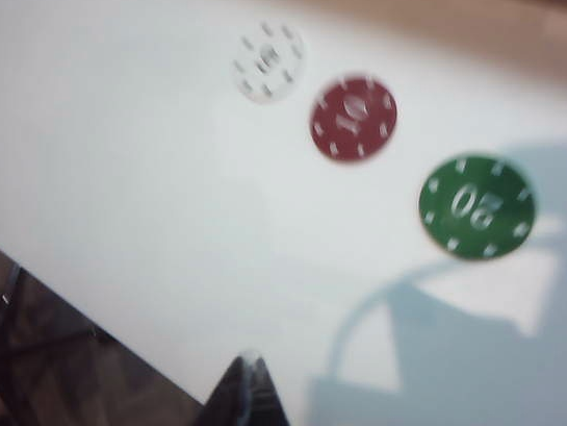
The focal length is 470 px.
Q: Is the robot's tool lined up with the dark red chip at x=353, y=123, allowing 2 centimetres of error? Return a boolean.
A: False
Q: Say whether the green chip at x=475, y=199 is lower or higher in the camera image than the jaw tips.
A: Higher
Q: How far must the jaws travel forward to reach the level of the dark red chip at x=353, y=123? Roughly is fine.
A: 12 centimetres
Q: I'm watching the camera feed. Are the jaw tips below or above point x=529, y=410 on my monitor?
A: Above
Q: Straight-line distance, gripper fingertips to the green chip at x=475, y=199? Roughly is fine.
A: 11 centimetres
